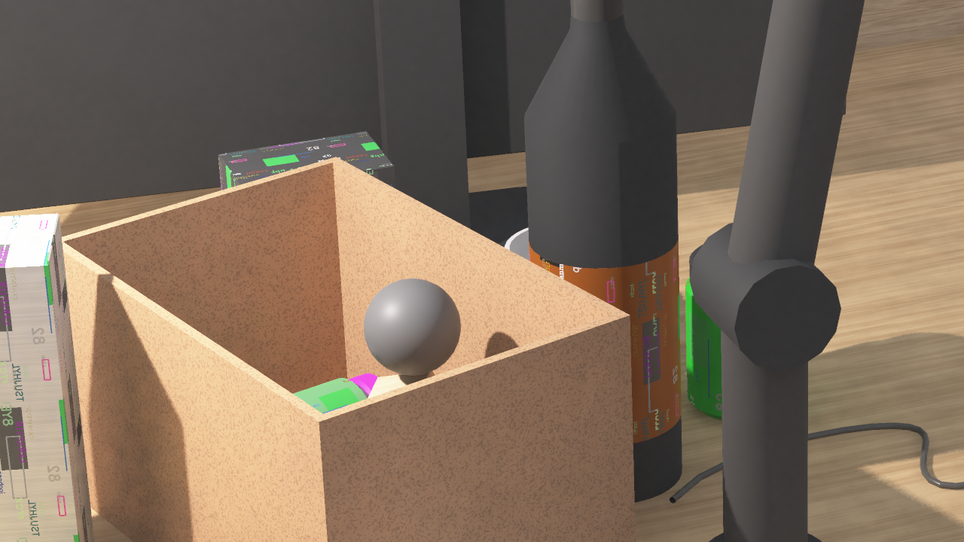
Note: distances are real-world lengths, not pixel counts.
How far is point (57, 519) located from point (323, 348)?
0.880 ft

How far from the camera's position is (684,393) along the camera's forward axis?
195.4 cm

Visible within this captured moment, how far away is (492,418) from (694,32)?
577 millimetres

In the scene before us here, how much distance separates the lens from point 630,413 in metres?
1.689

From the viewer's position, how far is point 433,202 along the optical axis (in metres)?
2.117

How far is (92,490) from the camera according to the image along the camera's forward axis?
183.8cm

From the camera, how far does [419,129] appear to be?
6.867ft

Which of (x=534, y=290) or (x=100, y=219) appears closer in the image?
(x=534, y=290)

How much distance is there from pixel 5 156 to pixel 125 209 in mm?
210

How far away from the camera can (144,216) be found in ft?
5.969

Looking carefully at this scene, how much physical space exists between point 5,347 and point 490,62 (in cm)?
54.8

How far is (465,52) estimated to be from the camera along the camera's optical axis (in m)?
2.106

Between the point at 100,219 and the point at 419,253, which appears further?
the point at 100,219

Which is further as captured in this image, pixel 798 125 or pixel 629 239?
pixel 629 239

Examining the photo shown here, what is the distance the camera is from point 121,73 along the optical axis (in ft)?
6.765

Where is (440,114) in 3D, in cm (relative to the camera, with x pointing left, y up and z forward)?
(2.9, 10.7, 209.2)

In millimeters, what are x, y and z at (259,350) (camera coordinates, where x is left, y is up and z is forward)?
(138, -49, 1898)
